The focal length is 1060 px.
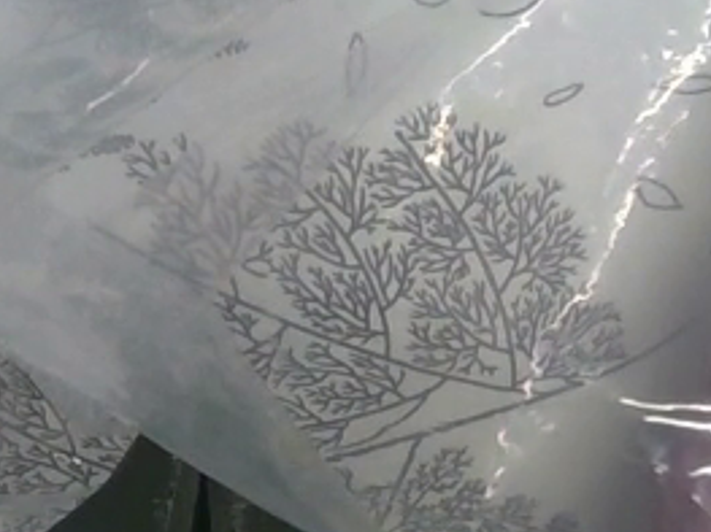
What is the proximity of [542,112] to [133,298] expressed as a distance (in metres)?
0.057

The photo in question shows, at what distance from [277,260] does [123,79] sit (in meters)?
0.031

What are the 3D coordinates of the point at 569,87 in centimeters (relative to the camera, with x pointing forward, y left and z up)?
(13.4, -2.5, 2.2)

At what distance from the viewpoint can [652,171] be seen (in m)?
0.139

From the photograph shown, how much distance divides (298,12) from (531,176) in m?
0.036

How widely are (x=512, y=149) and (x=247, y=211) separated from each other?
0.112ft

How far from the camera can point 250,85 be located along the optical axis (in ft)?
0.428

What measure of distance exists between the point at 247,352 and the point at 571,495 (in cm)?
5.2

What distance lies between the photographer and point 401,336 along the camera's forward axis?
5.72 inches

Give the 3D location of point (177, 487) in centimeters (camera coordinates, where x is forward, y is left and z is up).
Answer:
(10.6, 1.8, -2.3)

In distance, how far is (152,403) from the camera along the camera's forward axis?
14.6 cm

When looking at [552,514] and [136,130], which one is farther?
[552,514]

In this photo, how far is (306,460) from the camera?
15.3 centimetres

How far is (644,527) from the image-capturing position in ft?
0.530

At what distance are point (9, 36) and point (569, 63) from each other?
68mm

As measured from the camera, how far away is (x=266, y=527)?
0.316 ft

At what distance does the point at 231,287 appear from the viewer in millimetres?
141

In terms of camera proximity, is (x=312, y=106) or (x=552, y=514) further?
(x=552, y=514)

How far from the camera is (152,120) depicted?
0.131 metres

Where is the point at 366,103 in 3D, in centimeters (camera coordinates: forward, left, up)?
(13.3, -0.1, 2.0)
